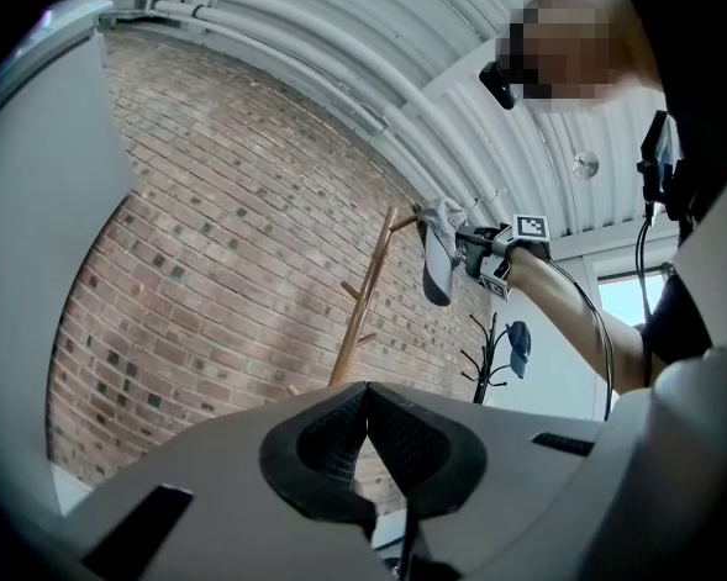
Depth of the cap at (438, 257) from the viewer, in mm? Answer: Close to 337 mm.
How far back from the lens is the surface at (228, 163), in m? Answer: Around 0.563 m.
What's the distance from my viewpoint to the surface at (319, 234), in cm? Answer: The surface at (319, 234) sits about 76.7 cm away.
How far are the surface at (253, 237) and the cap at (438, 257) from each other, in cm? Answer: It's about 61.8 cm.
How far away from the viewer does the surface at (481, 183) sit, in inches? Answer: Roughly 40.3 in.
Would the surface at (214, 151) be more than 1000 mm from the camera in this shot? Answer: nope
